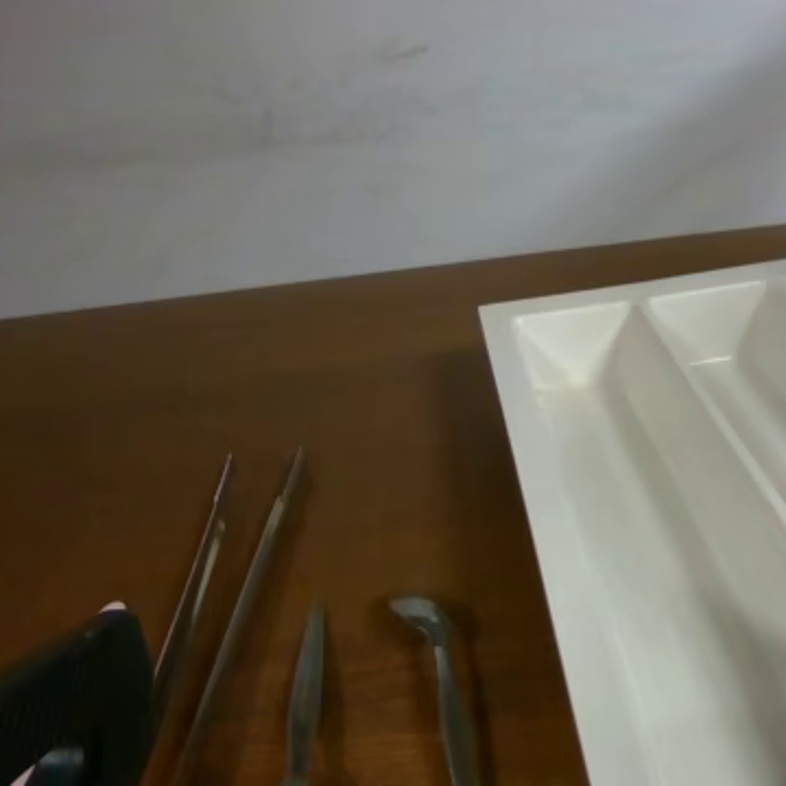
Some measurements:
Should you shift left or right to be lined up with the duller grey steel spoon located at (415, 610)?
left
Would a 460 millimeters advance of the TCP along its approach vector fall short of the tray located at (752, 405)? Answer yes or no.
No
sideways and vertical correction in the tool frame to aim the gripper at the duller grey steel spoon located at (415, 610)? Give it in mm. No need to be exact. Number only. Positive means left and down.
[31, 142]
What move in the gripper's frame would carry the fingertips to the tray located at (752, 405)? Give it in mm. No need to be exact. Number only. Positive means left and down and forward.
[-149, 110, 288]
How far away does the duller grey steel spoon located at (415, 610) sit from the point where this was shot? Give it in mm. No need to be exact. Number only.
300
